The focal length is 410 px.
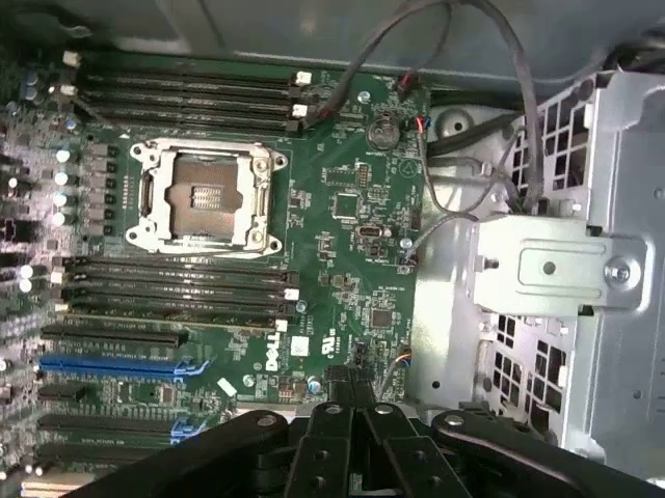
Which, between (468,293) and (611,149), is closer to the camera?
(611,149)

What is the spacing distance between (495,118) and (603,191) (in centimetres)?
11.0

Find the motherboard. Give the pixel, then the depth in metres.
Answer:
(343, 208), 0.273 metres

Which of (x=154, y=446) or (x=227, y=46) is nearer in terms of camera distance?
(x=227, y=46)

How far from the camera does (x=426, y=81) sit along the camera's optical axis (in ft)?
0.90

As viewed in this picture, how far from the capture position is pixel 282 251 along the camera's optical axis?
0.897 feet

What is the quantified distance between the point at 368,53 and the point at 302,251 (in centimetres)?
12.9

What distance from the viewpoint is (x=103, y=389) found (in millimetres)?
274

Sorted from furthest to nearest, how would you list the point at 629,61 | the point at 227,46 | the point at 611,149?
1. the point at 227,46
2. the point at 629,61
3. the point at 611,149

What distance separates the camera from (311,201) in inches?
10.73

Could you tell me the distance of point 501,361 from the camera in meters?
0.28

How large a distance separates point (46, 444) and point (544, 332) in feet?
1.07

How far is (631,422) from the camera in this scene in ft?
0.67

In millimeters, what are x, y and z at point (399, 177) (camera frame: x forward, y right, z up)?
(274, 46, 51)

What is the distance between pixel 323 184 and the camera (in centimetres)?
27.2

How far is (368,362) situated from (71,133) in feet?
0.82

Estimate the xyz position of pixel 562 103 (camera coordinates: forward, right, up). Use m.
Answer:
(0.227, 0.130, 0.085)

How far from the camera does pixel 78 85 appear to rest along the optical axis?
251 mm
